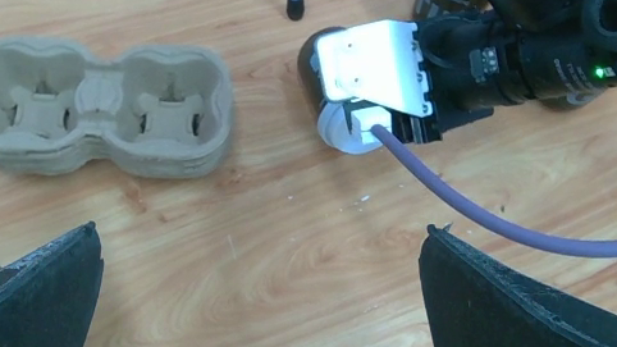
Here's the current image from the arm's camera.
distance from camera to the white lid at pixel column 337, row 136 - 36.6 cm.
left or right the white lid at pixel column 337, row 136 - Right.
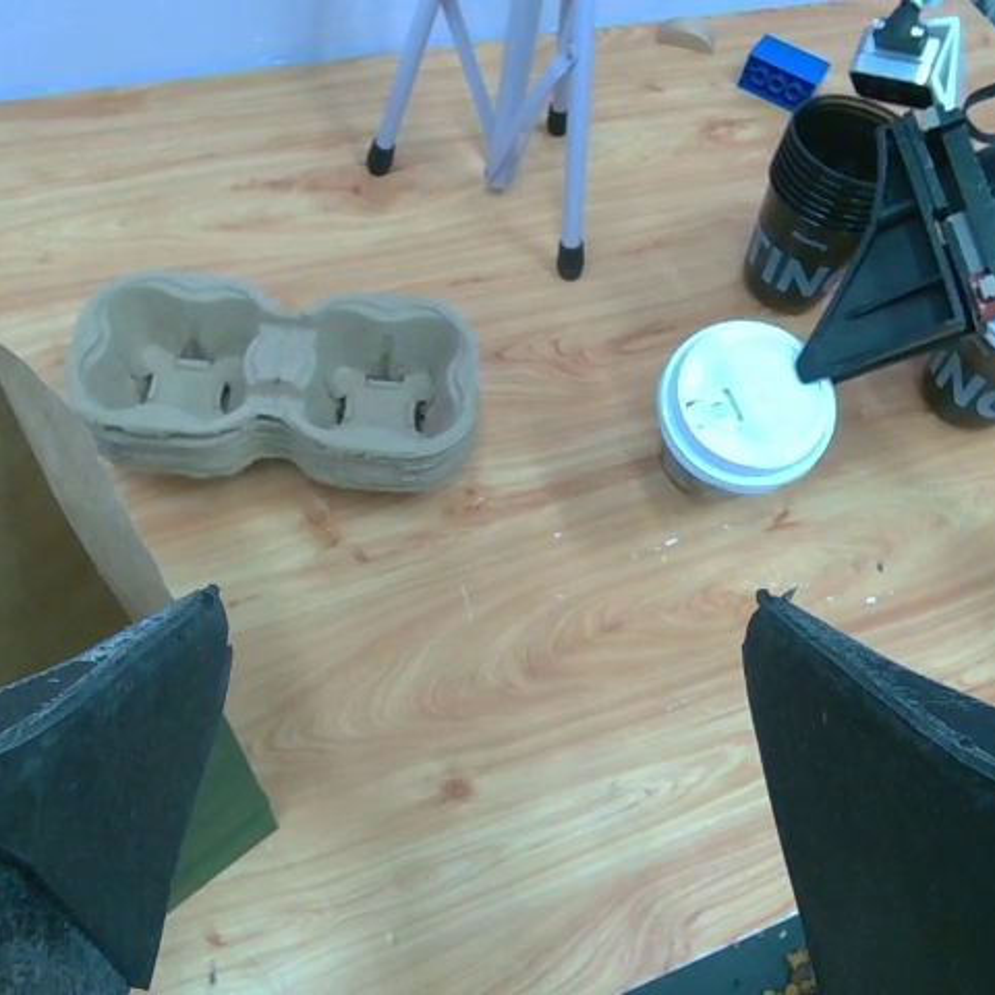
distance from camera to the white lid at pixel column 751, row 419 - 44.5 cm.
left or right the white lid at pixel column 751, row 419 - Right.
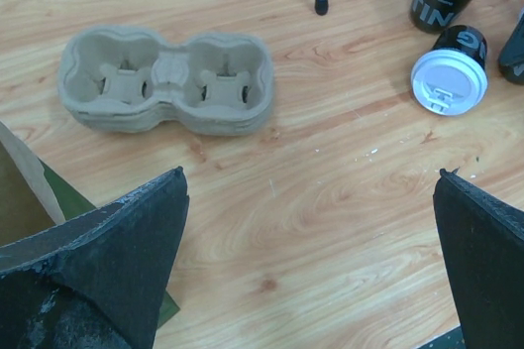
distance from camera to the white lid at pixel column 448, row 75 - 50.1 cm.
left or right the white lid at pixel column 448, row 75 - Right.
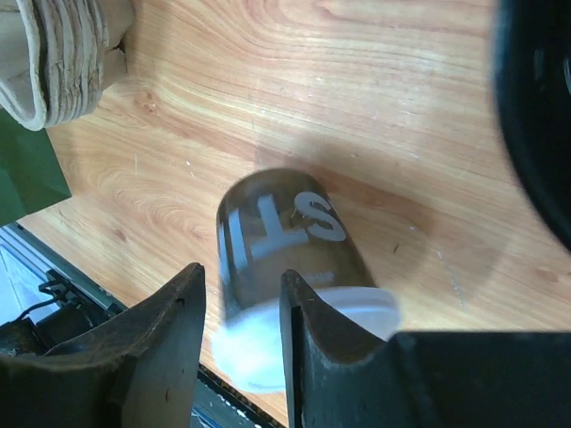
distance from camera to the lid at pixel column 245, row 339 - 16.6 cm.
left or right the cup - Right.
